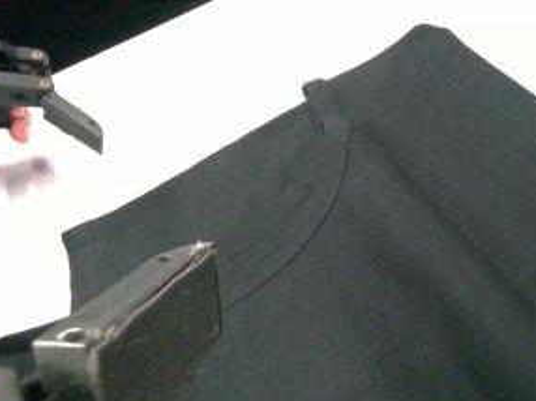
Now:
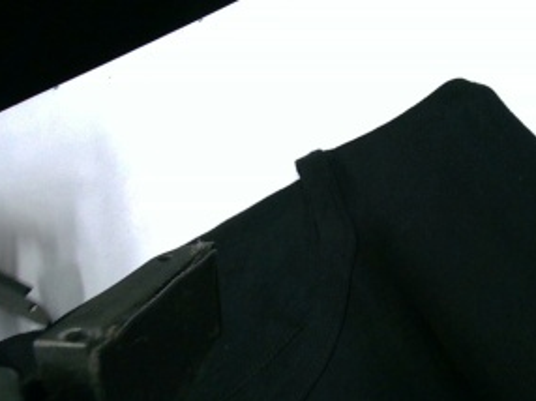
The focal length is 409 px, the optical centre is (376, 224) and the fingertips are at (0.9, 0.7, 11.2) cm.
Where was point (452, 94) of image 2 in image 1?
[420, 34]
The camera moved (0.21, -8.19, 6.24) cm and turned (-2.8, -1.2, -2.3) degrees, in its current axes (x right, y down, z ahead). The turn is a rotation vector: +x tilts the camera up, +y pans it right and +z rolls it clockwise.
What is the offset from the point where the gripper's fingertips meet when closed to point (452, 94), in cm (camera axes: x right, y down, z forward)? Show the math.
In image 1: (420, 34)
Lens distortion: small
Without the rotation = (420, 34) rotated by (2.8, 1.2, 2.3) degrees = (438, 11)
Shift in y = 11 - 94 = -83 px
Pixels from centre = 11 - 224 = -213 px
Depth = (focal length * move down - pixels from centre * move ahead) / shift = (409 * (-8.19) - (-213) * 6.24) / (-83) = (-3349.71 - (-1329.12)) / (-83) = -2020.59 / (-83) = 24.3 cm
Right of the camera = (x - centre x) * depth / focal length = (452 - 376) * 24.3 / 409 = 4.5 cm
Down from the camera = (y - centre y) * depth / focal length = (94 - 224) * 24.3 / 409 = -7.7 cm
From the fingertips = (right, down, depth) - fingertips = (4.5, -7.7, 24.3) - (0.9, 0.7, 11.2) = (3.6, -8.4, 13.1) cm
Between the fingers? no
